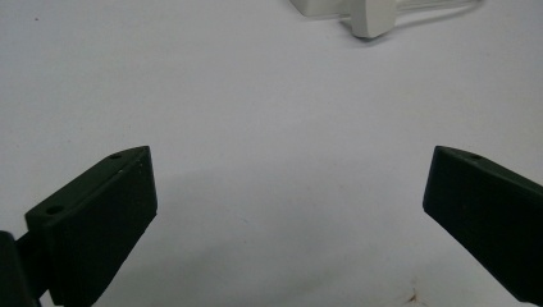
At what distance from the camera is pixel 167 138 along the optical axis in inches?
6.04

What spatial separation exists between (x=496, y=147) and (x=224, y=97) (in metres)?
0.176

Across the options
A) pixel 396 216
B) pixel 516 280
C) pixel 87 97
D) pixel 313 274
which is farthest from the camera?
pixel 87 97

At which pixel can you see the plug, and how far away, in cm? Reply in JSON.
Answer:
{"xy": [374, 18], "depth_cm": 22.3}

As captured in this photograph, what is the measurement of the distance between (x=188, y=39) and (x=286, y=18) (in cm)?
8.6

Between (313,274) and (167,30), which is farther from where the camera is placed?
(167,30)

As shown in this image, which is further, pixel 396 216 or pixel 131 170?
pixel 396 216

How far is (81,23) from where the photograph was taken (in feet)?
0.667

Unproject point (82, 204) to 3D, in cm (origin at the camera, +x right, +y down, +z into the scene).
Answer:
(-4.1, 1.1, 6.0)

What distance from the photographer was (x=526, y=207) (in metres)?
0.064

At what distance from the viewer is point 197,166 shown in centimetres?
14.5

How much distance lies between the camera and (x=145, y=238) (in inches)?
4.78

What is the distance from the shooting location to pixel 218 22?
0.729 ft

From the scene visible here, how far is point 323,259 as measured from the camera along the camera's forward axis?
0.411ft

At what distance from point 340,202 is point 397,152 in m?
0.053

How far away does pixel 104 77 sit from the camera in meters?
0.175

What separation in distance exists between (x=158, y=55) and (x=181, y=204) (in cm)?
11.6

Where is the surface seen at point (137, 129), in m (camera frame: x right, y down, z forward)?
(-0.075, -0.013, 0.155)
